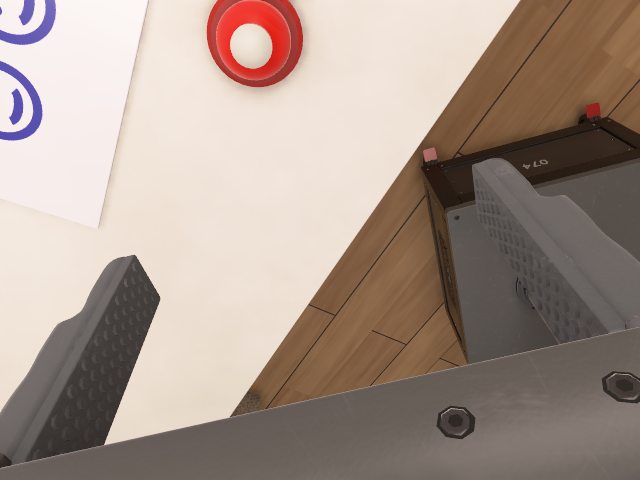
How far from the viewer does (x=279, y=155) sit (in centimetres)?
45.4

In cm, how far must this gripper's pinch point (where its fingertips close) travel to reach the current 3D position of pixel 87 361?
7.2

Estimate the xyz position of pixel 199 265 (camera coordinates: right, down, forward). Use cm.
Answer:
(-13.3, 2.8, 51.7)

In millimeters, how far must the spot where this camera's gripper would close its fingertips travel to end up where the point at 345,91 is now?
302

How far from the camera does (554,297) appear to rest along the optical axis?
3.94 inches

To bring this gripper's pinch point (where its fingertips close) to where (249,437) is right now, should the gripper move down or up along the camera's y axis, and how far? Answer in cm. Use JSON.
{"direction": "down", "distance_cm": 2.9}

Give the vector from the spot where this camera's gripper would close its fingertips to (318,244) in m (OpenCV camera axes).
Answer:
(0.003, 0.006, 0.355)

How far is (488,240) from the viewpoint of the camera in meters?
1.020

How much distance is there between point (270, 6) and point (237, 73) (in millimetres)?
57

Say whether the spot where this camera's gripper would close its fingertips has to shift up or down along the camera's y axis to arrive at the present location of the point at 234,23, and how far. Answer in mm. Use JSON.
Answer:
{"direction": "up", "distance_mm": 163}

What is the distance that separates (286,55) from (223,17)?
5.5 centimetres

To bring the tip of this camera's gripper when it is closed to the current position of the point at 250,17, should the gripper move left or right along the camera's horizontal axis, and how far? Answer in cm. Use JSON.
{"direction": "left", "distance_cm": 4.8}

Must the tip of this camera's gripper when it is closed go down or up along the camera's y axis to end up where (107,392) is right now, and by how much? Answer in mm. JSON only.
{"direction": "down", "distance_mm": 41}

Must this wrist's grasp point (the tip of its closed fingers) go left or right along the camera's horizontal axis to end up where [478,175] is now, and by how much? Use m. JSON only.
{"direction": "right", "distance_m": 0.052}

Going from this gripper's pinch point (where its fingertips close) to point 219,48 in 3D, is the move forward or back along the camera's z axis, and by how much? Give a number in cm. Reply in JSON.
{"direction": "forward", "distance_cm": 21.8}

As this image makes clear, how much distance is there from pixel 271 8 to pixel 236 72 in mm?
56

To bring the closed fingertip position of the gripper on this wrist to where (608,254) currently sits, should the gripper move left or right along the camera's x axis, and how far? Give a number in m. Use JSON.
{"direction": "right", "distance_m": 0.063}

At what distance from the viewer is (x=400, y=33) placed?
400 mm

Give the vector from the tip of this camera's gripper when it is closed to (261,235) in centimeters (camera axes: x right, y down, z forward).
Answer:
(-5.8, -0.3, 34.6)

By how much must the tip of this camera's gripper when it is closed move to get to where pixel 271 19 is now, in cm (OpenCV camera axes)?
(-3.2, -16.7, 20.5)
